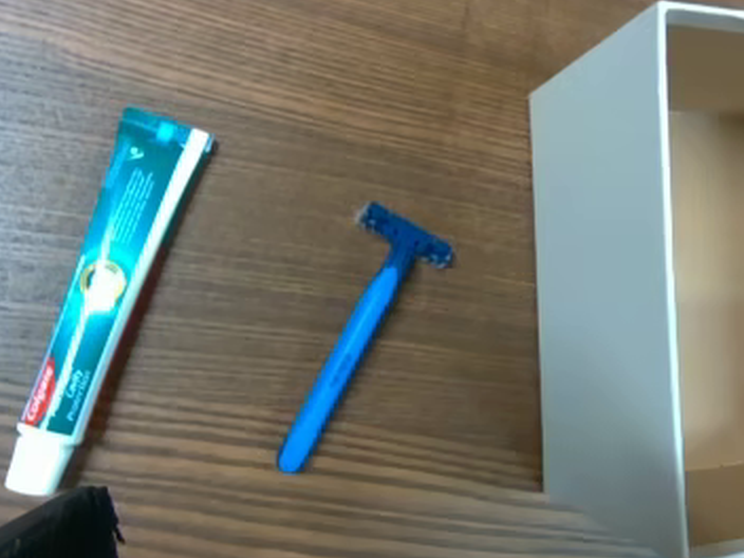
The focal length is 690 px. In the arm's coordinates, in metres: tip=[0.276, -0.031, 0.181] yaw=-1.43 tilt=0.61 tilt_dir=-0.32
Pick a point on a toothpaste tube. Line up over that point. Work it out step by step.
Toothpaste tube: at (163, 149)
Going straight down, the gripper lands at: (305, 400)
Offset right in the picture ≈ -0.056 m
Offset up in the picture ≈ 0.095 m
Picture right, in the arm's axes = (cos(yaw), sin(yaw)) = (cos(-1.43), sin(-1.43)) = (0.140, -0.990)
Picture up, in the arm's axes = (-sin(yaw), cos(yaw)) = (0.990, 0.140)
Move = offset right × picture right + offset up × picture up = -0.056 × (0.140, -0.990) + 0.095 × (0.990, 0.140) = (0.086, 0.069) m
Goal = tip + move = (0.276, -0.031) + (0.086, 0.069) = (0.362, 0.038) m
Distance to move = √(0.086² + 0.069²) = 0.110 m
Lined up before the move (within 0.02 m)? 0.110 ≥ 0.02, so no
